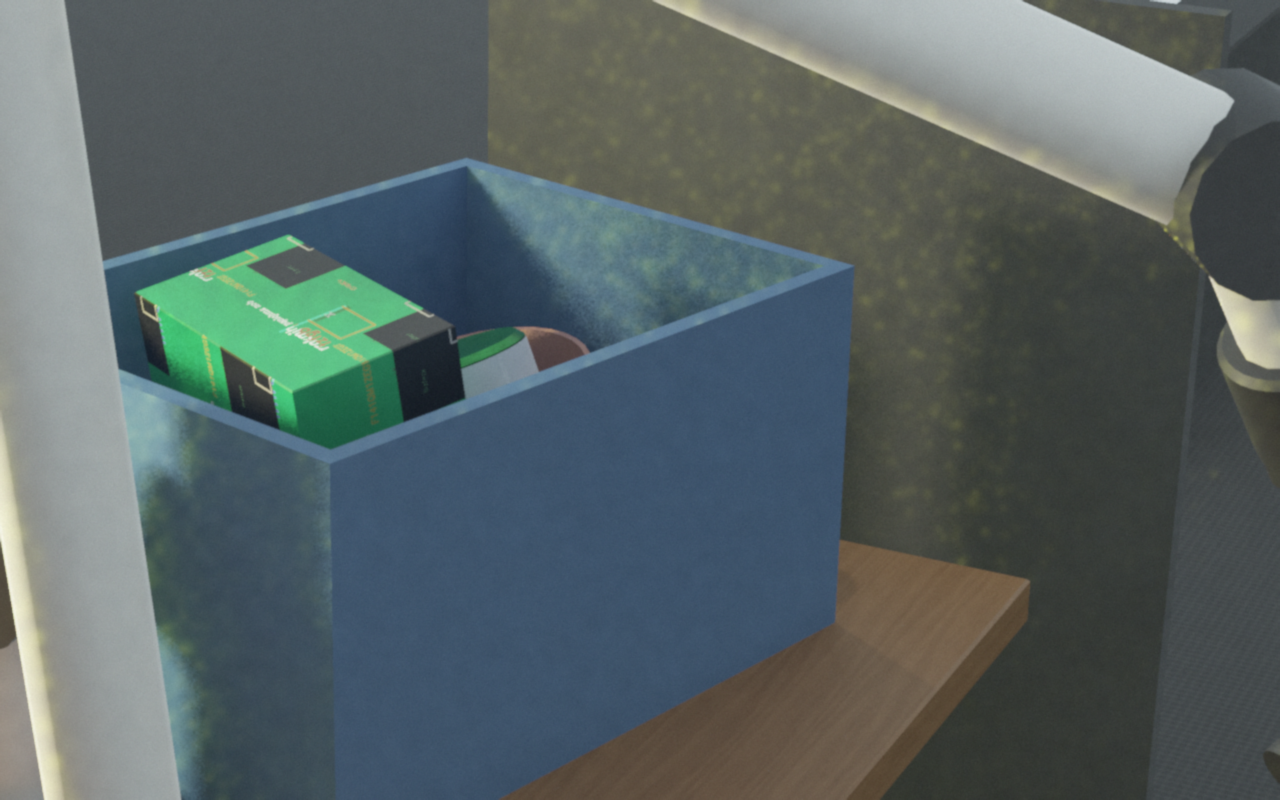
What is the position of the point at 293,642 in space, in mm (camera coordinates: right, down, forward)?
(-164, 115, 1320)

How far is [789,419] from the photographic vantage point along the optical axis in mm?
1542

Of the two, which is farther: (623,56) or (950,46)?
(623,56)

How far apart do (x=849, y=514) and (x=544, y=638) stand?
0.71 meters

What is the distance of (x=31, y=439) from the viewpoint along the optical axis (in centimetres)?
102.7

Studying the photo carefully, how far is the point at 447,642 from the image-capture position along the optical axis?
136.5 centimetres

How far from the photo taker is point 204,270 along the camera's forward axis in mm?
1511

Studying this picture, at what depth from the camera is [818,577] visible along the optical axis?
1606 millimetres

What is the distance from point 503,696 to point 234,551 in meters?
0.17

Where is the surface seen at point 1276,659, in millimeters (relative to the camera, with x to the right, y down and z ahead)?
(711, 290, 3113)

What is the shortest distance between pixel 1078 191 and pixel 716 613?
0.55m

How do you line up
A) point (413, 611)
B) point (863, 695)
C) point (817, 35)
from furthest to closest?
point (863, 695)
point (413, 611)
point (817, 35)

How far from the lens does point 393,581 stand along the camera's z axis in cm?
132.2

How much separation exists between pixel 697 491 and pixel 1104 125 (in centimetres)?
53.8

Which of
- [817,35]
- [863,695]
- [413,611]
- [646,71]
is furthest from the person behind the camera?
[646,71]

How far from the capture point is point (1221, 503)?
3524 mm

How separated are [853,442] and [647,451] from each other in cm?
65.0

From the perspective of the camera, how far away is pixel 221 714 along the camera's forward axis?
1.37 meters

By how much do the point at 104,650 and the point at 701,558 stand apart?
50.8 cm

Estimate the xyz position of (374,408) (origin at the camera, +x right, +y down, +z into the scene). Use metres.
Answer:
(-0.134, 0.004, 1.407)

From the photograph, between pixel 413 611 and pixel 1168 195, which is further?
pixel 413 611

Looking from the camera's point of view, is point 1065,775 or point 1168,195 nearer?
point 1168,195

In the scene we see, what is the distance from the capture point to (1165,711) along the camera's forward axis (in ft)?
9.80
